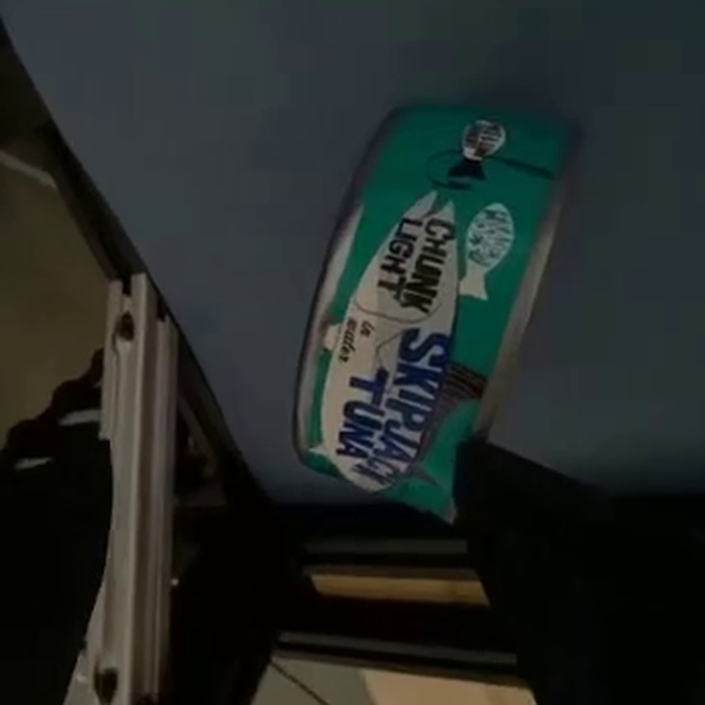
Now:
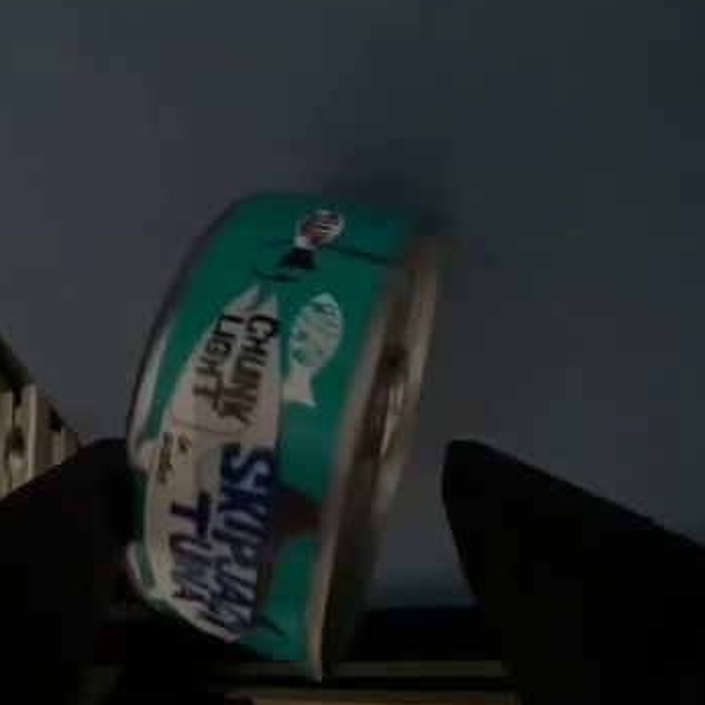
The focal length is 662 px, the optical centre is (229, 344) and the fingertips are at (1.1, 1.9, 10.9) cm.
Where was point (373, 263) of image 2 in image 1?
[537, 175]
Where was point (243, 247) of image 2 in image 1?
[416, 155]
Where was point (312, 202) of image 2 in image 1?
[462, 111]
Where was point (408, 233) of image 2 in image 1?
[564, 147]
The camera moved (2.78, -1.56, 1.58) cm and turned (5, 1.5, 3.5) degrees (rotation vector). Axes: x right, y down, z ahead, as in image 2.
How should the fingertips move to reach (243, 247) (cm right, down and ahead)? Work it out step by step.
Same point in image 1: (416, 155)
Lens distortion: small
With the camera's turn undone = (416, 155) rotated by (-5, -1.5, -3.5) degrees = (384, 207)
Parallax in x = 384 − 243 = 141 px
Pixels from centre = 384 − 229 = 155 px
Depth = (focal length × move right − pixels from centre × move ahead) / parallax = (662 × 2.78 − 155 × 1.58) / 141 = (1840.36 − 244.9) / 141 = 1595.46 / 141 = 11.3 cm
Right of the camera = (x − centre x) × depth / focal length = (243 − 229) × 11.3 / 662 = 0.2 cm
Down from the camera = (y − centre y) × depth / focal length = (247 − 344) × 11.3 / 662 = -1.7 cm
From the fingertips = (right, down, depth) − fingertips = (0.2, -1.7, 11.3) − (1.1, 1.9, 10.9) = (-0.9, -3.6, 0.4) cm
Between the fingers? no
